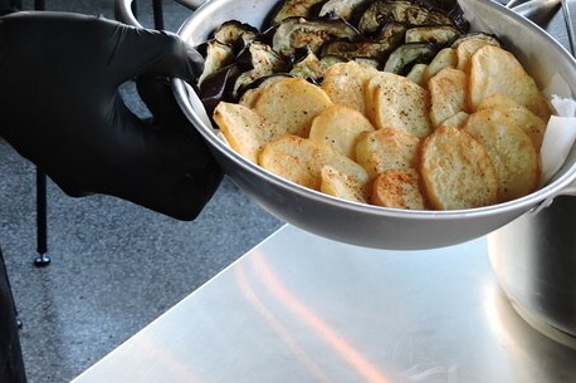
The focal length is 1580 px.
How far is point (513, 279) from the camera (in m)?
1.183
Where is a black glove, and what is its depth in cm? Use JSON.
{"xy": [73, 102], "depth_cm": 112.1}
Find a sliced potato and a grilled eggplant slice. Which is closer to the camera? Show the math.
Sliced potato: at (507, 151), depth ≈ 110.2 cm
Grilled eggplant slice: at (399, 14), depth ≈ 124.1 cm
Comparison: 110.2 < 124.1
Closer: sliced potato
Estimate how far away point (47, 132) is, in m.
1.132
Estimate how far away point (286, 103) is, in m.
1.135
